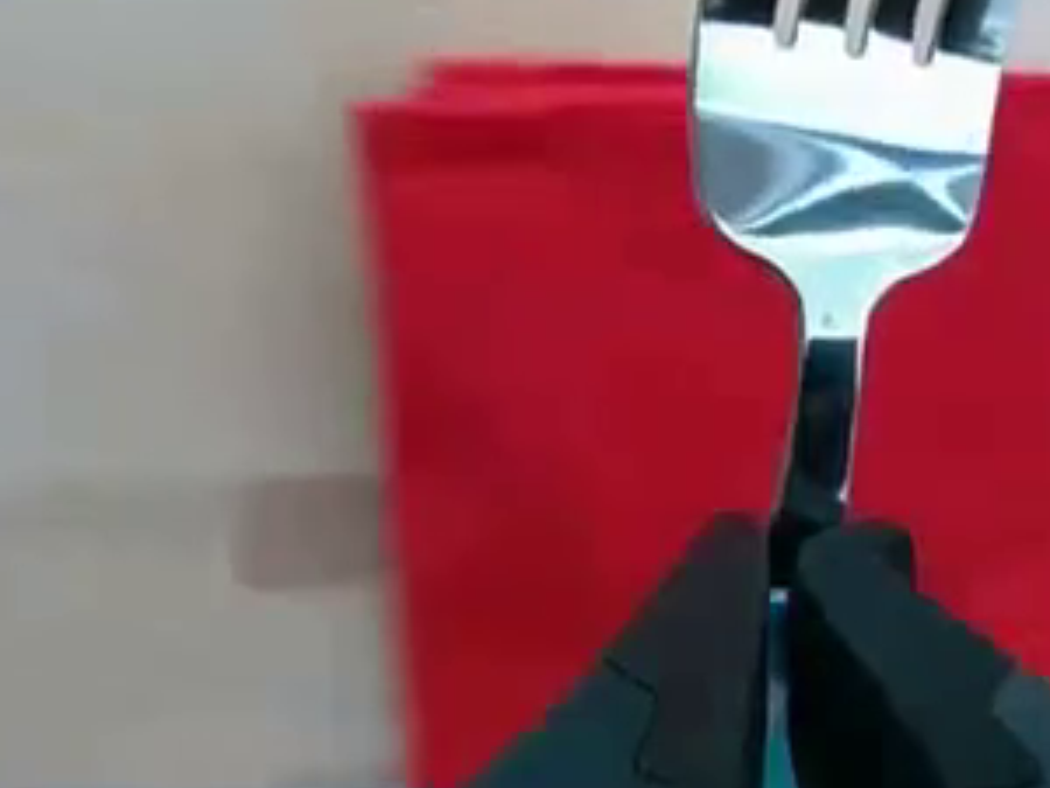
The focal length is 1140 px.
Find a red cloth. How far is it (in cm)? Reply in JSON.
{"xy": [582, 330], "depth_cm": 16.5}
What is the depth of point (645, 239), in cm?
16.5
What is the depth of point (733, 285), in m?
0.169
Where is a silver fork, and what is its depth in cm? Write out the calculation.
Pixel: (841, 141)
Edge pixels: (693, 103), (980, 180)
Apparent size = √((980 - 693)² + (180 - 103)²) = 297 px
Actual size ≈ 3.1 cm
Distance = focal length × actual size / apparent size = 1140 × 3.1 / 297 = 11.9 cm
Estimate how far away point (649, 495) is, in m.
0.171
